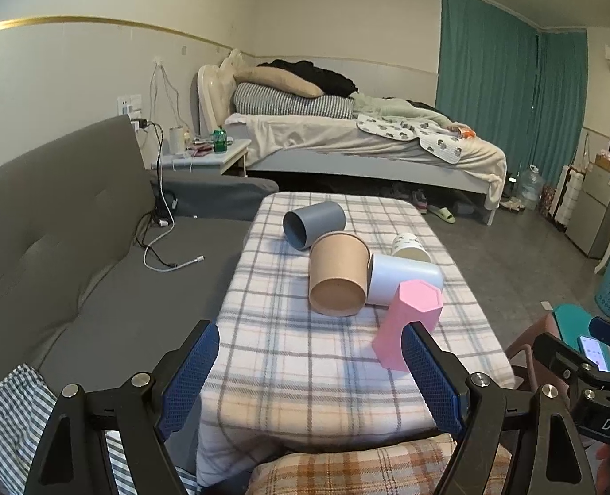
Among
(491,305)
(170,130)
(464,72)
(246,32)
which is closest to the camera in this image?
(491,305)

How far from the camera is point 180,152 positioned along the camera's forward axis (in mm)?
1238

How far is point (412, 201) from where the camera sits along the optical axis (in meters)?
1.876

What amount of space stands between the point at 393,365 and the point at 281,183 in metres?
1.843

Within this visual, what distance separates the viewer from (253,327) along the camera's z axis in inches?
13.26

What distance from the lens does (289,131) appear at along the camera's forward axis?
1.590 meters

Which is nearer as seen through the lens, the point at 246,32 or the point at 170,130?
the point at 170,130

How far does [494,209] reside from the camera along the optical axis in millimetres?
1674

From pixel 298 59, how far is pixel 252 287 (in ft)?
9.895

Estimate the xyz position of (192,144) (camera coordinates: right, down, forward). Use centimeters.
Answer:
(-60.9, -56.1, 132.0)

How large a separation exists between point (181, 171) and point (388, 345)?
108.3 cm

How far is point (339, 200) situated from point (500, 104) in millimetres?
3447

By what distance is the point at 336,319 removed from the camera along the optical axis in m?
0.357

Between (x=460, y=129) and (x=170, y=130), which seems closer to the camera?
(x=170, y=130)

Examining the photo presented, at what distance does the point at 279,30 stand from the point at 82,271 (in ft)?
9.993

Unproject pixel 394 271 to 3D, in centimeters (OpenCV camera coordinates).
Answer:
(11.6, 3.1, 34.3)

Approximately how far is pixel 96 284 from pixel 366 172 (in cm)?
155.6

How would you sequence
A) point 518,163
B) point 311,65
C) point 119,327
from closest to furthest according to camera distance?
point 119,327 < point 311,65 < point 518,163

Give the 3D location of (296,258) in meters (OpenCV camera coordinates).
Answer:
(-0.015, 0.019, 0.473)

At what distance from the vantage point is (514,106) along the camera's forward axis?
2423mm

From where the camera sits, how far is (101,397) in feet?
0.193

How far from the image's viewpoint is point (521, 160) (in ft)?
9.113

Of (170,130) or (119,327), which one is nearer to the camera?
(119,327)
